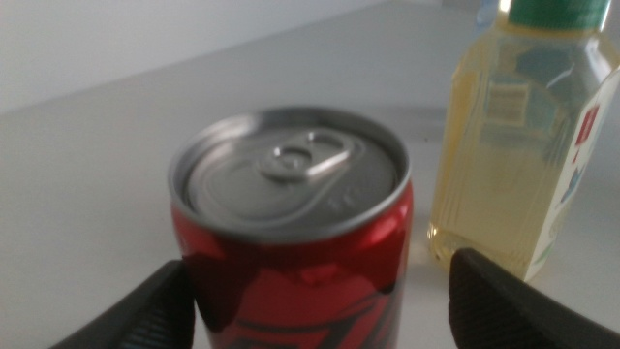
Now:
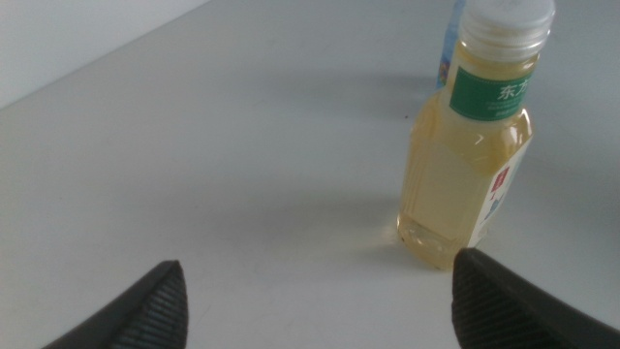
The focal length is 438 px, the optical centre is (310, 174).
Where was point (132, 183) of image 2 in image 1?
[92, 193]
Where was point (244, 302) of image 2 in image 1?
hidden
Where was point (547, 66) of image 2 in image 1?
hidden
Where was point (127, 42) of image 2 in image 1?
[121, 74]
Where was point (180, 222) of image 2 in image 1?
[142, 235]
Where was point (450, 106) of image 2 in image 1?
[511, 19]
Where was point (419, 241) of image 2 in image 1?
hidden
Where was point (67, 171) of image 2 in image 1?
[17, 178]
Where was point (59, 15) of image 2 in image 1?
[52, 31]
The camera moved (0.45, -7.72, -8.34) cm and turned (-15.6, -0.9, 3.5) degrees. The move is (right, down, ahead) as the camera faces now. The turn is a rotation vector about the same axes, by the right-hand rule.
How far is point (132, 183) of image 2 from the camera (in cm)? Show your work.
Match in image 1: (92, 193)
Lens distortion: small
With the camera's turn undone = (92, 193) rotated by (15.6, 0.9, -3.5) degrees = (94, 86)
Shift in y = 86 − 183 = -97 px
Pixels from centre = 86 − 174 = -88 px
Depth = (focal length × move down − pixels from centre × move ahead) ÷ shift = (438 × (-7.72) − (-88) × (-8.34)) ÷ (-97) = (-3381.36 − 733.92) ÷ (-97) = -4115.28 ÷ (-97) = 42.4 cm
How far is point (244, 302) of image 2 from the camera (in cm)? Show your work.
Match in image 1: hidden, so can't triangulate
Estimated depth ≈ 33.5 cm
